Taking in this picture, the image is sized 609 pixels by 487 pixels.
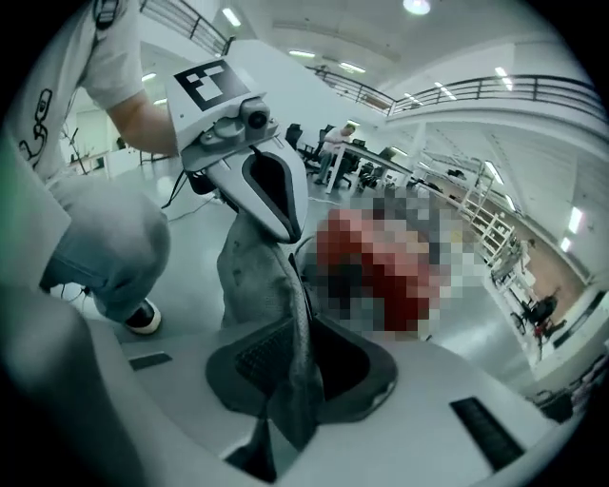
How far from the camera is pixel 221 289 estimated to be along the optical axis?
506mm

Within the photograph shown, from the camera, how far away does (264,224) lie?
0.124 meters

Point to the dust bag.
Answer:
[249, 267]

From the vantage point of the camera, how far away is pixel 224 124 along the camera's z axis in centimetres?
10.3

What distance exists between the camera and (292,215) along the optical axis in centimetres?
13.9

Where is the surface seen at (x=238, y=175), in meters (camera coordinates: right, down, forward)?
(-0.059, -0.061, 0.114)

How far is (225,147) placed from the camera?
11.0cm

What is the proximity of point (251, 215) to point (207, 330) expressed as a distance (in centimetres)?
47.9

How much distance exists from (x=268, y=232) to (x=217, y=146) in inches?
3.75

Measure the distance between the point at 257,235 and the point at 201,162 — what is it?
8.7 centimetres

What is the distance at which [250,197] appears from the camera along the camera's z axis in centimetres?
11.8

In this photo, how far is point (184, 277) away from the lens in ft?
1.607

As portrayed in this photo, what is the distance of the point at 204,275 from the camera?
530 millimetres

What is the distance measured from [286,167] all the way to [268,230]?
0.070 meters

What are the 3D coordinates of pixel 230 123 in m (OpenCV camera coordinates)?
(-0.071, -0.116, 0.105)
